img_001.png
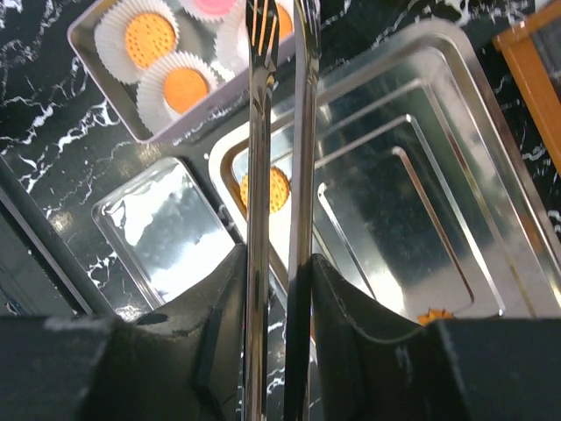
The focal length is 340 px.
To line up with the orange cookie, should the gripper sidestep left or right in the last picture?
Left
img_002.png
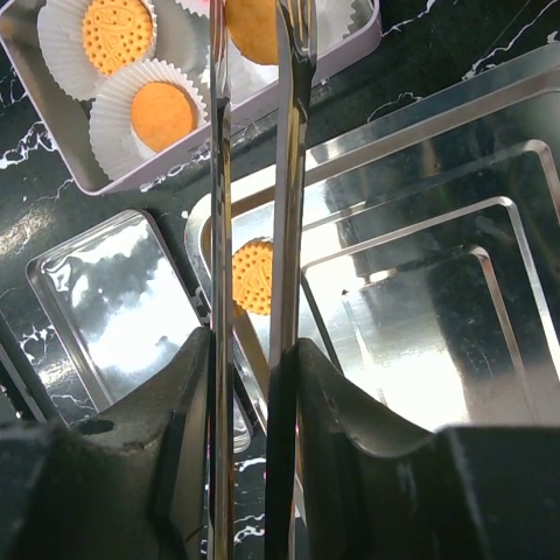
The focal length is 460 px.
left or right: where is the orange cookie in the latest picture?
Left
